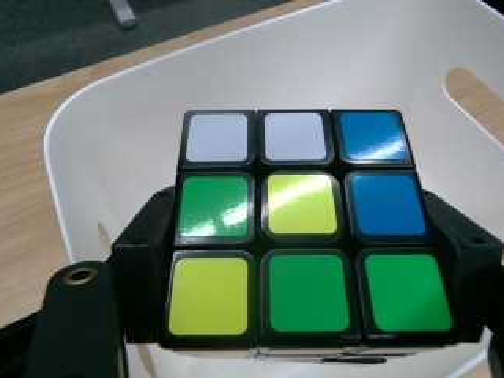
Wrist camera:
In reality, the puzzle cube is 6 centimetres wide.
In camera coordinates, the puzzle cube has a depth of 8 centimetres.
